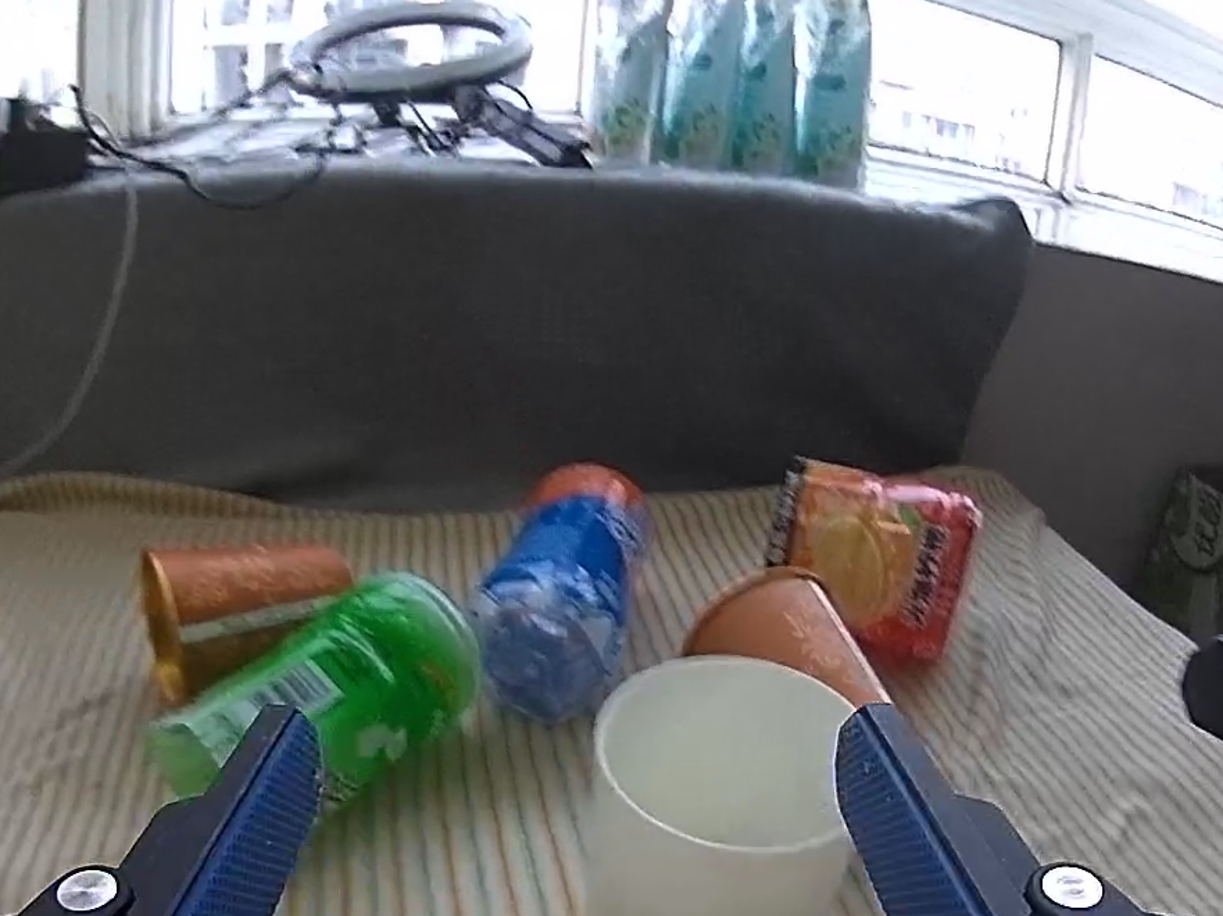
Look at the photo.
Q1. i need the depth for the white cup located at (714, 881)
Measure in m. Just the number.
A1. 0.186

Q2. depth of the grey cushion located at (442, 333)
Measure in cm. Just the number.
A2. 51.6

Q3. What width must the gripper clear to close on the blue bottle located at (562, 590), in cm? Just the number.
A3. 6.1

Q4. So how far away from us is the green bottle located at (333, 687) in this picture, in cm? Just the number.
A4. 27.9

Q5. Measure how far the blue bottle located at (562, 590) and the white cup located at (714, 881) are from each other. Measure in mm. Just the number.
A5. 160

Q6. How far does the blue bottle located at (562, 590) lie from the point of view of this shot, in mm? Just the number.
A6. 332

